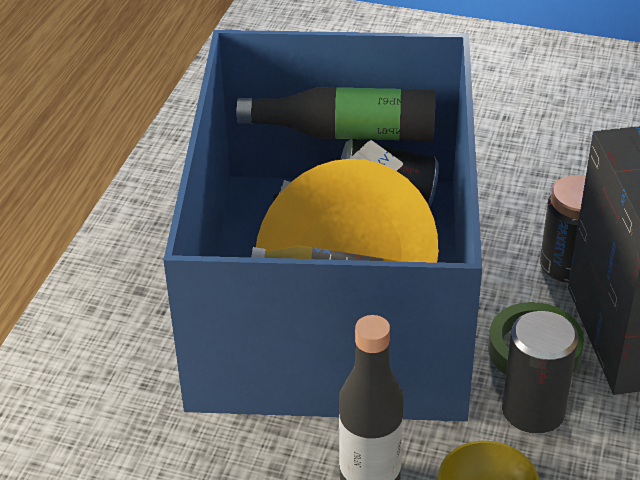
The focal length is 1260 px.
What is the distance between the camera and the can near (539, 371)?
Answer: 1.24 m
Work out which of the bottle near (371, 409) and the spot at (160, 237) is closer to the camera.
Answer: the bottle near (371, 409)
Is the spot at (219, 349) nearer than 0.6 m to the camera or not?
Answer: no
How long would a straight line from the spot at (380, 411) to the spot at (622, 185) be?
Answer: 0.34 m
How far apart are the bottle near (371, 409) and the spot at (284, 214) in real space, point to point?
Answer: 0.31 m
